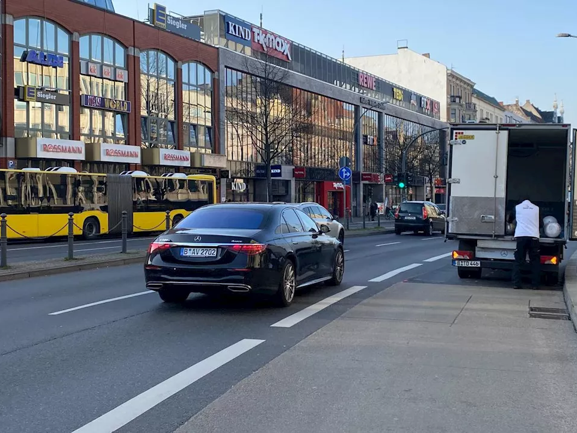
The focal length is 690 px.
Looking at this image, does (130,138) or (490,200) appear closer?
(490,200)

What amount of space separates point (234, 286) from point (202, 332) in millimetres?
1136

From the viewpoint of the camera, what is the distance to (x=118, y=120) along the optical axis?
1638 inches

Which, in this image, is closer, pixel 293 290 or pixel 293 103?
pixel 293 290

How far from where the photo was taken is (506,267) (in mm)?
13076

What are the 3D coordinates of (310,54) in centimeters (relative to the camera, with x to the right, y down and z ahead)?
(193, -1432, 6064)

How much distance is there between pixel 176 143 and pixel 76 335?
3850 cm

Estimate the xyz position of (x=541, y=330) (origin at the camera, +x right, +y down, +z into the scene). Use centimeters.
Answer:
(314, 142, 836)

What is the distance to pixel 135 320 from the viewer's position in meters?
8.83

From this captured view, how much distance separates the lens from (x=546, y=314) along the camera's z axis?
31.7ft

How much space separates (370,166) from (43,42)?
42.5 meters

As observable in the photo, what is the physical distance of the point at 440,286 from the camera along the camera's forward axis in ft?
41.8

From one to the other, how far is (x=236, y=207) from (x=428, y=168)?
209 ft

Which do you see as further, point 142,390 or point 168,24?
point 168,24

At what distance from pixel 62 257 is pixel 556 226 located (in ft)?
40.2

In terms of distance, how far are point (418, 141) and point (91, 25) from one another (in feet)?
138

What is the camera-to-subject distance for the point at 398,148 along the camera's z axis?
229ft

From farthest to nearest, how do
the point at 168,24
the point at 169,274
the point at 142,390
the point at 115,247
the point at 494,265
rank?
the point at 168,24 → the point at 115,247 → the point at 494,265 → the point at 169,274 → the point at 142,390

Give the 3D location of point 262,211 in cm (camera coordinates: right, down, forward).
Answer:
(-39, -8, 1009)

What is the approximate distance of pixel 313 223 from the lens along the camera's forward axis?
38.1 ft

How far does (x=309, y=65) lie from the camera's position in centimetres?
6070

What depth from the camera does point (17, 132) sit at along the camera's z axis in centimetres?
3504

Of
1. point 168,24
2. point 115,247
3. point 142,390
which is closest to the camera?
point 142,390
